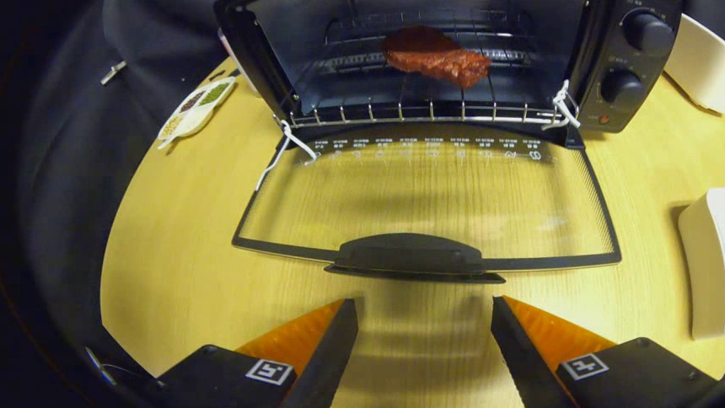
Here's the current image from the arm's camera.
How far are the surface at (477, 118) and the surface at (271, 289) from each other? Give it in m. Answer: They're about 0.236 m apart.
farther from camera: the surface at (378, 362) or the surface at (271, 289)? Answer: The surface at (271, 289) is farther.
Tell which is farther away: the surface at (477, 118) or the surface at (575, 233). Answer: That's the surface at (477, 118).
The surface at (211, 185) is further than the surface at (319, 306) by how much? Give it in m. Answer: 0.109 m more distance.
